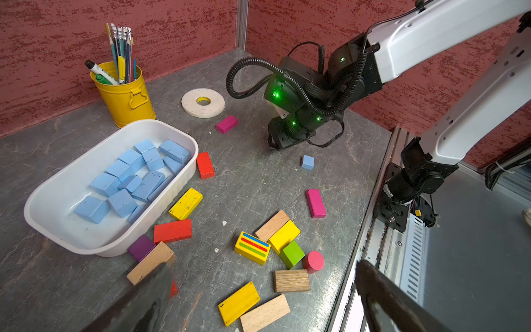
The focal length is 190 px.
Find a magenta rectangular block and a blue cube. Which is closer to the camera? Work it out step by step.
Magenta rectangular block: at (318, 211), depth ≈ 40.0 cm
Blue cube: at (122, 202), depth ≈ 32.5 cm
Depths: 32.5 < 40.0
Closer: blue cube
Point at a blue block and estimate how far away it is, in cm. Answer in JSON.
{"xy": [93, 209], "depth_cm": 31.0}
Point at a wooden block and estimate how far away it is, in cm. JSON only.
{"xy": [161, 255], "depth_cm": 29.1}
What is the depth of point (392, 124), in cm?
68.7
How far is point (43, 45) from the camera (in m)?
0.382
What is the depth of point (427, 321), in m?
0.060
